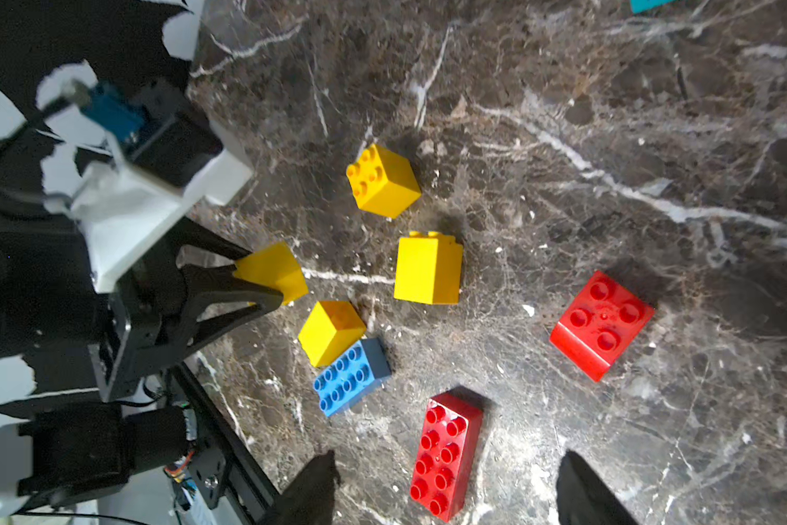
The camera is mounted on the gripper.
(1) Is the blue brick at column 358, row 372 less than 6 cm wide? Reply YES or NO.
Solution: YES
(2) Would a finger opening of 10 cm be wide enough for the yellow lego brick at column 382, row 181? Reply YES or NO.
Solution: YES
(3) In the image, should the yellow lego brick at column 382, row 181 move up or down to reach the blue brick at column 358, row 372?
Solution: down
